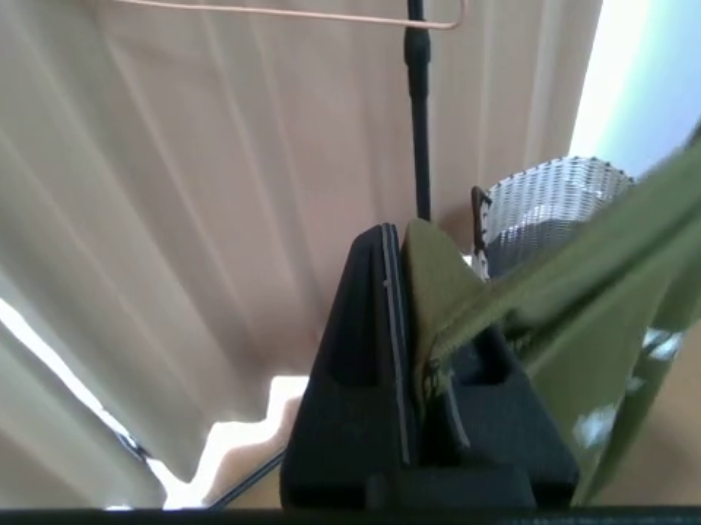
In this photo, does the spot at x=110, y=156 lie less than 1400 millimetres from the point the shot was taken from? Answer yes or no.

Yes.

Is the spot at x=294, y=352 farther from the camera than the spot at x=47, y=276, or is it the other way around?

The spot at x=294, y=352.

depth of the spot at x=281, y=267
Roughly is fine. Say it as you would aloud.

Eight hundred ninety-seven millimetres.

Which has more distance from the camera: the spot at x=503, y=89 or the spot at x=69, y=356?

The spot at x=503, y=89.

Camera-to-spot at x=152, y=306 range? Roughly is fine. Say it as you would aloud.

Seven hundred seventy-seven millimetres.

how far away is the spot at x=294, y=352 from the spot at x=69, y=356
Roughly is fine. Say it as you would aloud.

Four hundred sixty-nine millimetres.

